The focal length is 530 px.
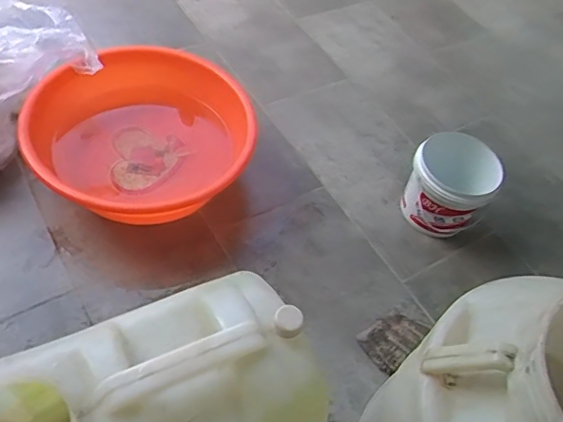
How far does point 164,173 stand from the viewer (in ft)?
4.121

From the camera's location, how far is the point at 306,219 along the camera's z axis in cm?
125.7

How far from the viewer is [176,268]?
113.2 centimetres

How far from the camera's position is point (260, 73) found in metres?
1.611

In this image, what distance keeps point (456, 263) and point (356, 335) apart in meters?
0.310

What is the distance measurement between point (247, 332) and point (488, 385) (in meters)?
0.265

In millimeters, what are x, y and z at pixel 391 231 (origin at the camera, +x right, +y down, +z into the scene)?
(262, 49, 1269)

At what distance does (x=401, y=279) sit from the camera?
118.5 centimetres

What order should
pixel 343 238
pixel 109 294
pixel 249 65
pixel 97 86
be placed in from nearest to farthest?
pixel 109 294, pixel 343 238, pixel 97 86, pixel 249 65

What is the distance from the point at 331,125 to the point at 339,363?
67.3 cm

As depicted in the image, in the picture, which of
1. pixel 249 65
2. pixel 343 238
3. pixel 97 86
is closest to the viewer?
pixel 343 238

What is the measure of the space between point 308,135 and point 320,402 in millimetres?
972

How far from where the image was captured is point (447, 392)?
0.592m

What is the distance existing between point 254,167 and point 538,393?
96.4 centimetres

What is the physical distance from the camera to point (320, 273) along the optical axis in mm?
1176

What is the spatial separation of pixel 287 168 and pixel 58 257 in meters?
0.582

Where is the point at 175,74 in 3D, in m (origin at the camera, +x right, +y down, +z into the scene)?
(-0.261, -0.336, 1.309)

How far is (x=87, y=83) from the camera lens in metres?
1.360

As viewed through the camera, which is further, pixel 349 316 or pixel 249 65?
pixel 249 65

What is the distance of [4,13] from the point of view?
1247 millimetres

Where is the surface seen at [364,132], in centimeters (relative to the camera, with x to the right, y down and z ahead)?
(22.6, -21.3, 144.6)

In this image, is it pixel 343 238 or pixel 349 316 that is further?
pixel 343 238

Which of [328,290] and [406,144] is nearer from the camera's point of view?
[328,290]
